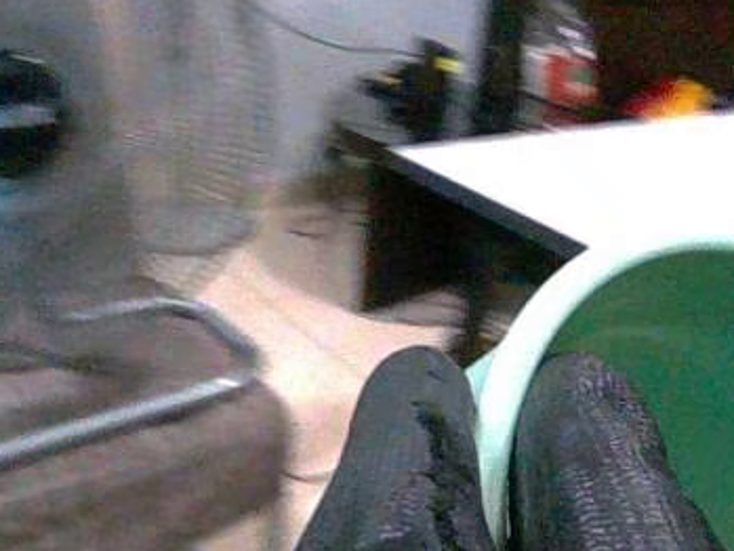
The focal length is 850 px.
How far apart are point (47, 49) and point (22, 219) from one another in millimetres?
130

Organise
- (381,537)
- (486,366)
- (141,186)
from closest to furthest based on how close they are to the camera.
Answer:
(381,537) → (486,366) → (141,186)

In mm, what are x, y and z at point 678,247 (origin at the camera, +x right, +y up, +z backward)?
(36, 3, -98)

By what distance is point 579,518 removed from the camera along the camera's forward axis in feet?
0.21

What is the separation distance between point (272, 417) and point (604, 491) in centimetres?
77.3

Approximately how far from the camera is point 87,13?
65.6 cm

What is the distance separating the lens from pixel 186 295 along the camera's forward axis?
950 mm

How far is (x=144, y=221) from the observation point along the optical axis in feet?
2.42

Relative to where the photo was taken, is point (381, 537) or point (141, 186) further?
point (141, 186)

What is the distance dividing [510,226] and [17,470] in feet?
1.47

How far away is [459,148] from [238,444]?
1.115 ft

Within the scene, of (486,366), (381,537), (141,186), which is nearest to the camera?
(381,537)

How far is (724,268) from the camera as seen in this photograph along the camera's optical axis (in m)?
0.10

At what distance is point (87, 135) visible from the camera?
26.55 inches

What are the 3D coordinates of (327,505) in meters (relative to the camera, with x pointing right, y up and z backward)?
(-0.003, -0.019, -0.068)

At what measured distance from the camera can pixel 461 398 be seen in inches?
3.18

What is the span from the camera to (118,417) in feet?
2.52

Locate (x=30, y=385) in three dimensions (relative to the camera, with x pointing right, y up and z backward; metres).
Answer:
(-0.312, -0.104, -0.814)

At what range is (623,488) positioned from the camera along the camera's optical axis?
0.06 meters

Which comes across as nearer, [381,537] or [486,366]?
[381,537]

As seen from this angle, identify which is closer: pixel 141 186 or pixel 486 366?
pixel 486 366

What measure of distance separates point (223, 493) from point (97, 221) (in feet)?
0.91
